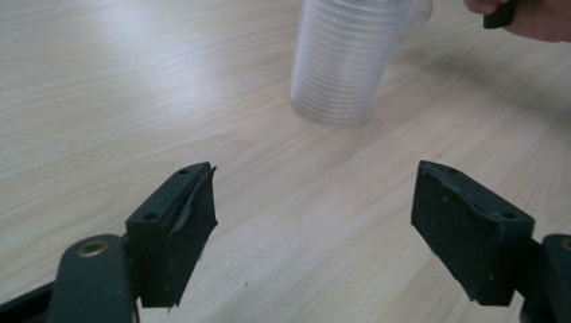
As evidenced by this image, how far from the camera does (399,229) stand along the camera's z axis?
183mm

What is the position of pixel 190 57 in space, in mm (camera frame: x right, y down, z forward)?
(-89, -98, 273)

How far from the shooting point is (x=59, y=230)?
155 millimetres

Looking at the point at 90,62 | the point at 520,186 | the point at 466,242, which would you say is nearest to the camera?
the point at 466,242

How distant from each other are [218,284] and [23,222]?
0.11 meters

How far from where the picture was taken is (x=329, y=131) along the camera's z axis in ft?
0.76

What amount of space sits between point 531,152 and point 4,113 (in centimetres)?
41.0

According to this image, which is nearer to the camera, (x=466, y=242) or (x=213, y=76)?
(x=466, y=242)

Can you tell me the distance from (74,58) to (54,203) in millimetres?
150

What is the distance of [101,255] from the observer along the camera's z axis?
6.1 centimetres

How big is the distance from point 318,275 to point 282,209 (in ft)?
0.15

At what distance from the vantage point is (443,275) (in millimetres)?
168

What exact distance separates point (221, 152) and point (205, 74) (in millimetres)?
94

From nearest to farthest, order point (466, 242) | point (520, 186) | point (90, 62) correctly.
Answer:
point (466, 242), point (520, 186), point (90, 62)

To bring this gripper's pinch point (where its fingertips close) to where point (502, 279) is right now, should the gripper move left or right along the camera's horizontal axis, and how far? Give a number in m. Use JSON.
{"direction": "right", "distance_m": 0.042}

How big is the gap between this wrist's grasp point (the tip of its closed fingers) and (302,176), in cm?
8.7

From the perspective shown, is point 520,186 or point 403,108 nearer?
point 520,186

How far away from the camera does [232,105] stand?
0.24 meters

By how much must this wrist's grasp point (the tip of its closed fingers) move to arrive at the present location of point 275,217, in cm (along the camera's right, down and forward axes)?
(-1.6, 2.6, 6.4)

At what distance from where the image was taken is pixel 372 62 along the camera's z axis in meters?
0.20

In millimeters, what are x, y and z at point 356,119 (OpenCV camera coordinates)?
(57, -35, 237)

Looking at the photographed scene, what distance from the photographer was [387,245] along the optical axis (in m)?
0.17

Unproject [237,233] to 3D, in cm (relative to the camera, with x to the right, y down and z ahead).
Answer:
(-2.7, 4.1, 16.7)

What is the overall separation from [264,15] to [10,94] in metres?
0.26

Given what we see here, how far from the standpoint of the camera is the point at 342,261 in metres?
0.17

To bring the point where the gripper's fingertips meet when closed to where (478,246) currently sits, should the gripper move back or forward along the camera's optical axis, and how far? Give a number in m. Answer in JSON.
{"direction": "back", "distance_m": 0.043}

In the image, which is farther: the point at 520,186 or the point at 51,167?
the point at 520,186
